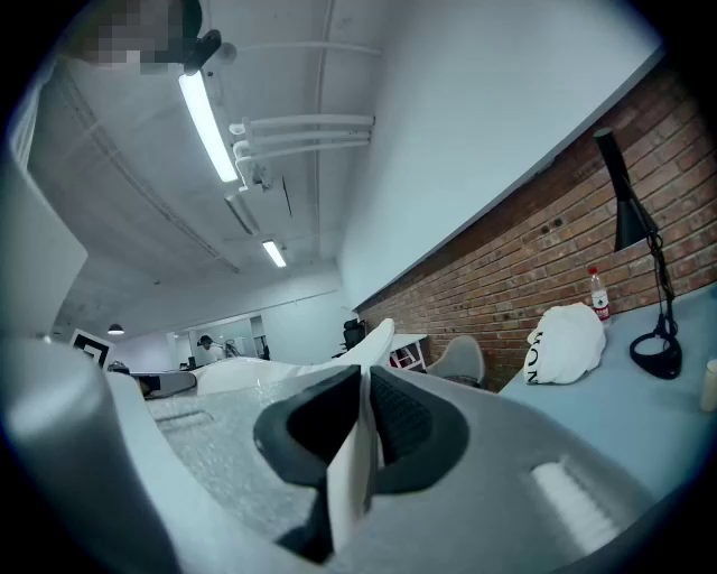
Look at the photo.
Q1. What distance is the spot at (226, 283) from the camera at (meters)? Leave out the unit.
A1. 4.194

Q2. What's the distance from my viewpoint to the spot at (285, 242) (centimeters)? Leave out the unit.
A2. 354.8

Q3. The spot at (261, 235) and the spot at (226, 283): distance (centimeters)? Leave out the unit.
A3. 251.8

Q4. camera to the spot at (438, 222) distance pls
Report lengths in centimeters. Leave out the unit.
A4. 101.7

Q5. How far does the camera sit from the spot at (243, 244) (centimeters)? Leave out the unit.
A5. 337.8

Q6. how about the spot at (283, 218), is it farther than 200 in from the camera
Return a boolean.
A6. False

